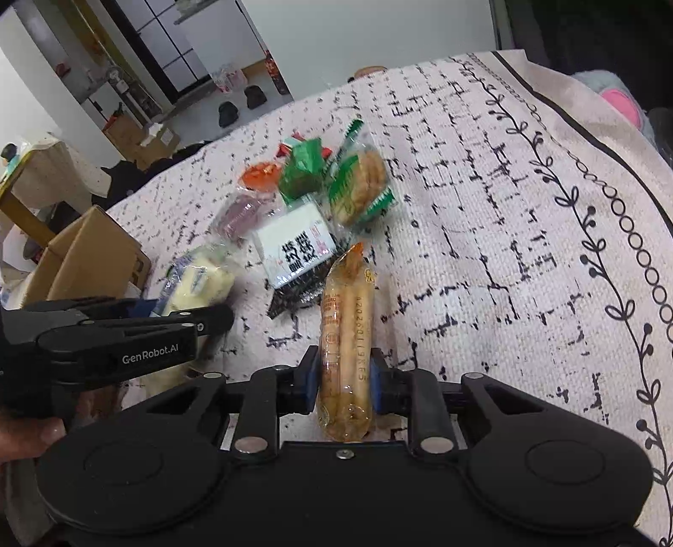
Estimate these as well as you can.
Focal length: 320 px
### How far does the camera sit from the spot at (85, 196)? In inches, please. Round it. Digits only.
40

### How far off is the spot at (571, 254) from whoever took this picture? In inches, please. Round it. Digits only.
6

### Is the spot at (343, 149) out past 12 inches from the camera?
No.

### In three-dimensional space, how far apart are the spot at (588, 193) and the spot at (85, 196)? In inches, please. Round it. Digits only.
60

### Estimate how far from the lens the spot at (389, 261) is. In inches, please. Round it. Digits only.
7

### What's the spatial distance between the spot at (350, 186) and the spot at (571, 254)? In inches, please. Round it. Digits only.
6

### Can you tell how far the spot at (350, 186) is from the camera? In inches, please. Round it. Digits only.
8

### Depth estimate for the spot at (469, 217), please. In inches, please. Round it. Digits only.
7

